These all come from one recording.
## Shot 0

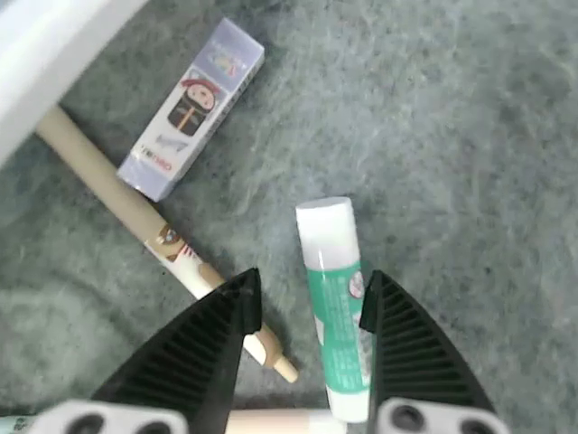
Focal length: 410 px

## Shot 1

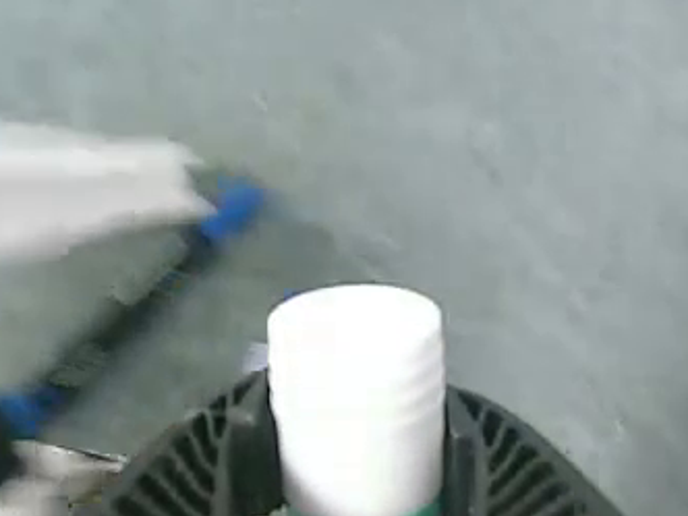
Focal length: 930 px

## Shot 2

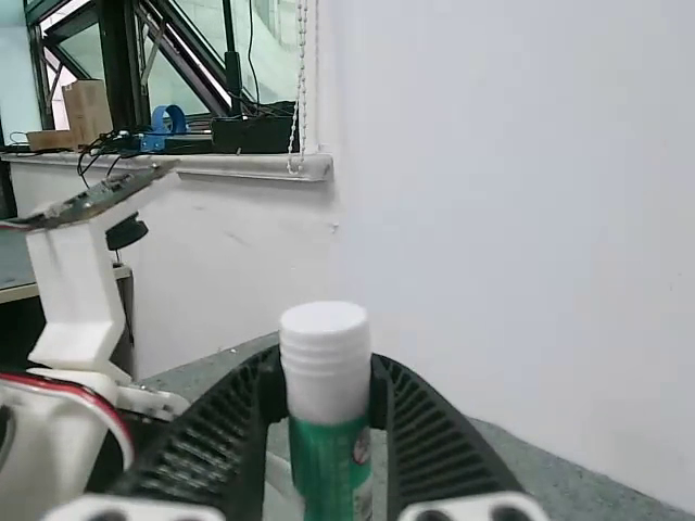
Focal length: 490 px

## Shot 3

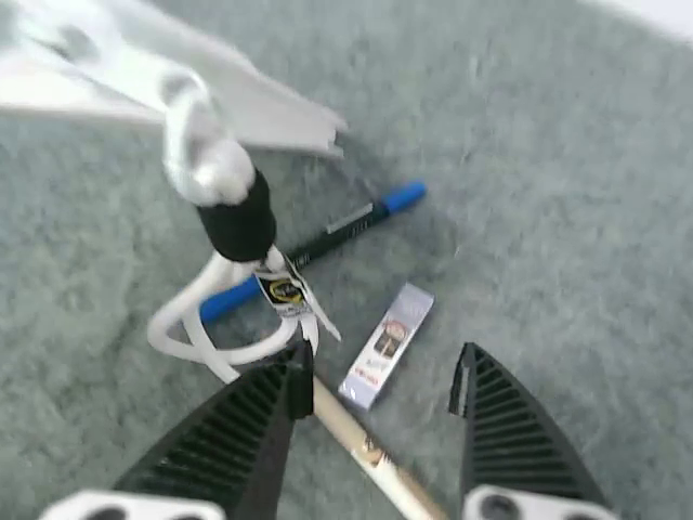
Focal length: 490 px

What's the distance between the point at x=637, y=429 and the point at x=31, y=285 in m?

About 0.300 m.

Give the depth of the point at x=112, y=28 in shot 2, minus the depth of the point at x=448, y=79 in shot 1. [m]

0.725 m.

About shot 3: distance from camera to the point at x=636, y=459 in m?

About 0.219 m.

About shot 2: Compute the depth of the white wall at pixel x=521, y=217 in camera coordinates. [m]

About 0.433 m.

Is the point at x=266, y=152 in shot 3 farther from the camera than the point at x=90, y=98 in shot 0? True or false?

True.

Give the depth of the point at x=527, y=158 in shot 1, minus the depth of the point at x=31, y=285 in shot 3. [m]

0.083 m.

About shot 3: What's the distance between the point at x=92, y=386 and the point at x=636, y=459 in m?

About 0.250 m.

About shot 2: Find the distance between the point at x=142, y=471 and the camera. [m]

About 0.080 m.

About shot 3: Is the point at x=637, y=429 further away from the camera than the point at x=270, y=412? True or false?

True.

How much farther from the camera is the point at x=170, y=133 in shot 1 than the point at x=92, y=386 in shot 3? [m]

0.154 m.

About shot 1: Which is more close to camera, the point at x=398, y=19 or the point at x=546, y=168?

The point at x=546, y=168.

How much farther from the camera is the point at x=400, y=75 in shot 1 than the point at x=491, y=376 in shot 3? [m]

0.253 m.

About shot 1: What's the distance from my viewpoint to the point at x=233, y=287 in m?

About 0.332 m.

